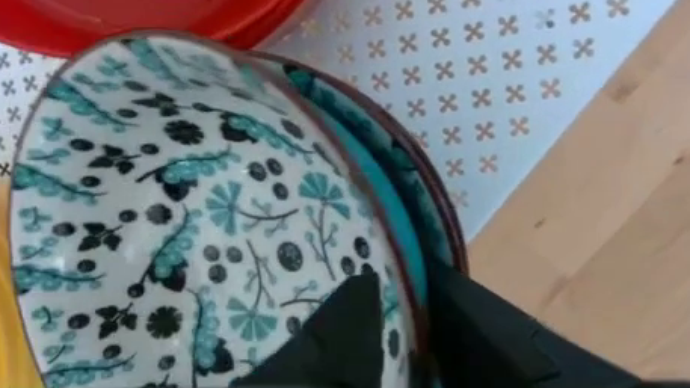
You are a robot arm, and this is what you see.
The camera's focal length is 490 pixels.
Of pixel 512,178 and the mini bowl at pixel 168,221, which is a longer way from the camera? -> Pixel 512,178.
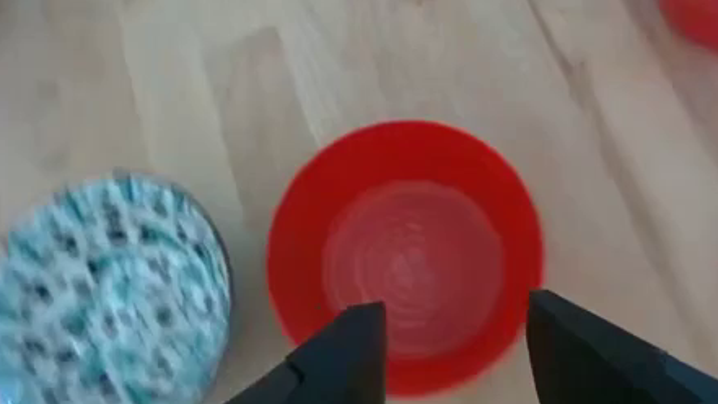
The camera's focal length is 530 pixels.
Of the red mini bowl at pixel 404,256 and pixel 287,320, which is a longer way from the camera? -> The red mini bowl at pixel 404,256.
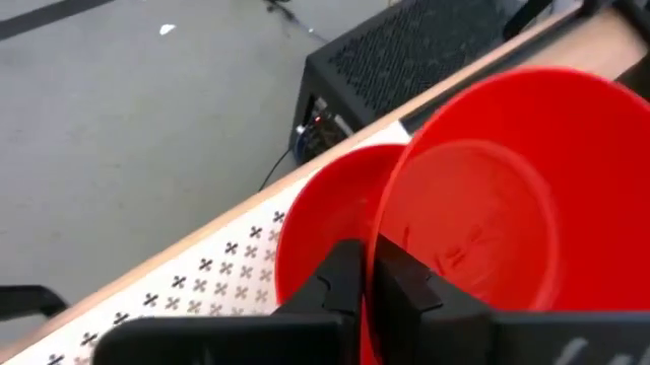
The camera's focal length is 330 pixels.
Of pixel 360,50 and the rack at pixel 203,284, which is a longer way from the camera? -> Pixel 360,50.
